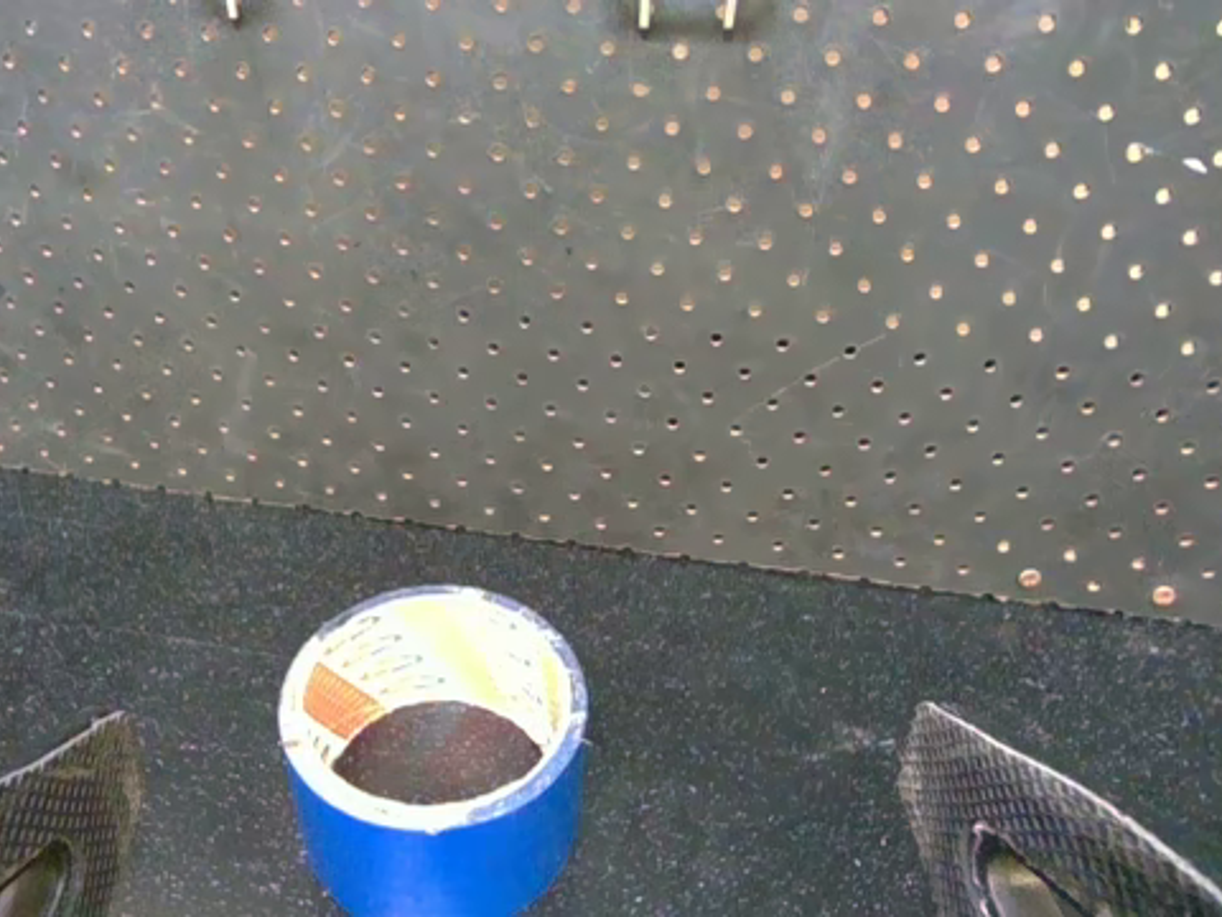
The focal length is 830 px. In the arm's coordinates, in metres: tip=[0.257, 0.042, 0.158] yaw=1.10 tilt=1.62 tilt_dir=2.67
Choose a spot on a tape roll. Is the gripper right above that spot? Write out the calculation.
Tape roll: at (428, 645)
Going straight down, the gripper lands: below the picture
Gap right in the picture ≈ -0.038 m
Gap up in the picture ≈ 0.129 m
Picture right, in the arm's axes = (cos(yaw), sin(yaw)) = (cos(1.10), sin(1.10)) = (0.454, 0.891)
Picture up, in the arm's axes = (-sin(yaw), cos(yaw)) = (-0.891, 0.454)
Move = gap right × picture right + gap up × picture up = -0.038 × (0.454, 0.891) + 0.129 × (-0.891, 0.454) = (-0.132, 0.025) m
Target = tip + move = (0.257, 0.042) + (-0.132, 0.025) = (0.125, 0.067) m
Length of the move = √((-0.132)² + 0.025²) = 0.134 m
Lined up (within 0.02 m)? 0.134 ≥ 0.02, so no
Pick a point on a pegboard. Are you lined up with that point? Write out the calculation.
Pegboard: at (836, 291)
Going straight down, the gripper lands: below the picture
Gap right in the picture ≈ 0.101 m
Gap up in the picture ≈ 0.234 m
Picture right, in the arm's axes = (cos(yaw), sin(yaw)) = (cos(1.10), sin(1.10)) = (0.454, 0.891)
Picture up, in the arm's axes = (-sin(yaw), cos(yaw)) = (-0.891, 0.454)
Move = gap right × picture right + gap up × picture up = 0.101 × (0.454, 0.891) + 0.234 × (-0.891, 0.454) = (-0.163, 0.196) m
Target = tip + move = (0.257, 0.042) + (-0.163, 0.196) = (0.094, 0.238) m
Length of the move = √((-0.163)² + 0.196²) = 0.255 m
Lined up (within 0.02 m)? 0.255 ≥ 0.02, so no
